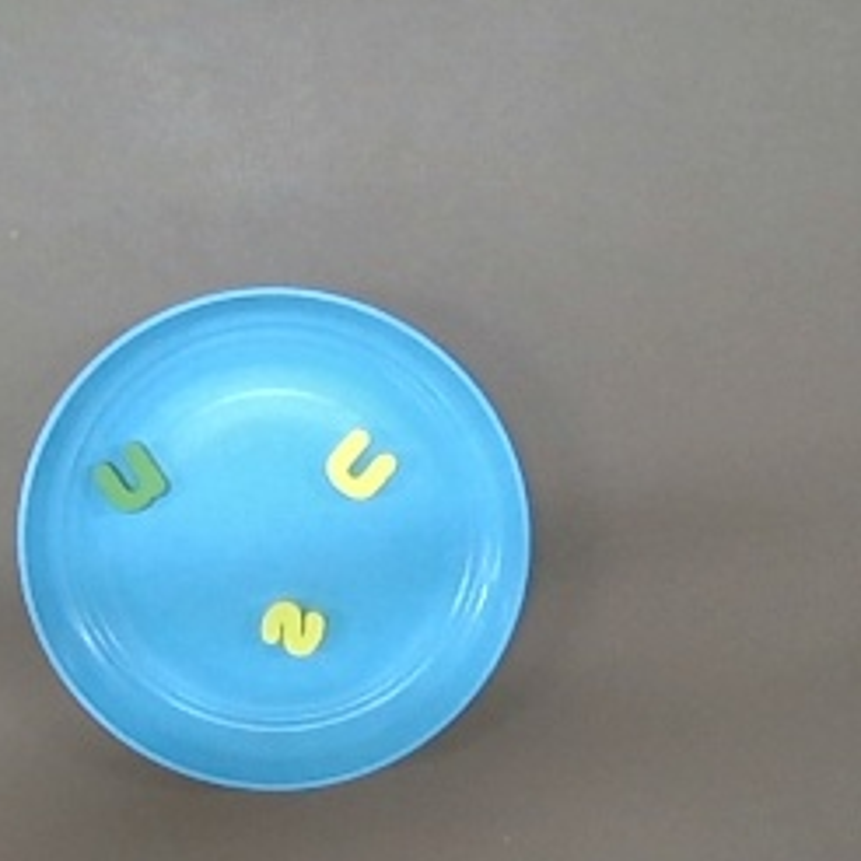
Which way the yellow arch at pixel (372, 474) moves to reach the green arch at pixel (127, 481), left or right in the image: left.
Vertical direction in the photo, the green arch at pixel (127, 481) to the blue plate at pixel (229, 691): down.
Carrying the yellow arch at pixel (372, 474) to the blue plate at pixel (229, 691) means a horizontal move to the left in the frame.
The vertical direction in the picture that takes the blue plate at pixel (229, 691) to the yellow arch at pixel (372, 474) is up.
